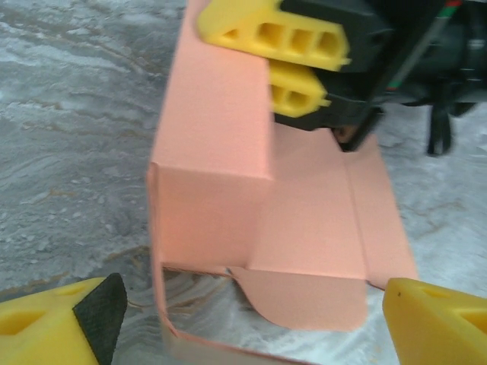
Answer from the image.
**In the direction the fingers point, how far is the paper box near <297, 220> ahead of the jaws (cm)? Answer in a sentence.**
In the pointing direction, the distance still to close between the jaws and the paper box near <297, 220> is 11.6 cm.

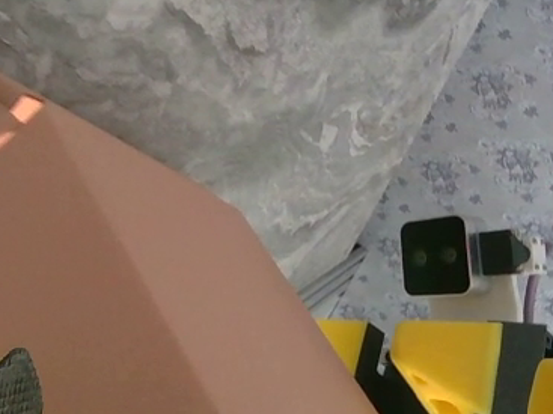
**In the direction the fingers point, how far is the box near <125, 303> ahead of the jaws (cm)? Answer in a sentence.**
In the pointing direction, the distance still to close between the jaws and the box near <125, 303> is 2.4 cm.

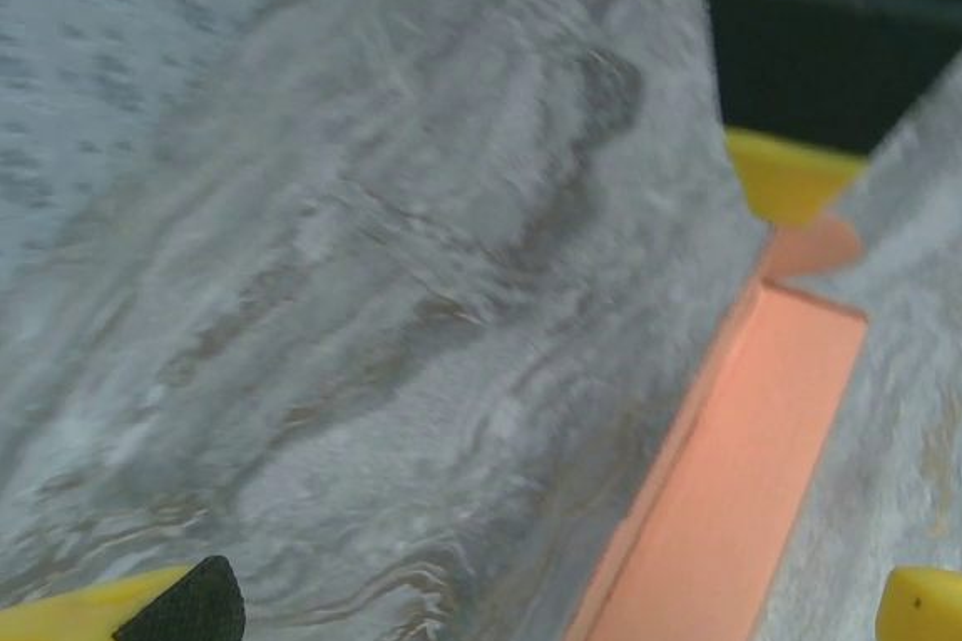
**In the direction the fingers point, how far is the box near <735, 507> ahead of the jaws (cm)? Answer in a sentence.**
In the pointing direction, the distance still to close between the jaws and the box near <735, 507> is 9.1 cm.

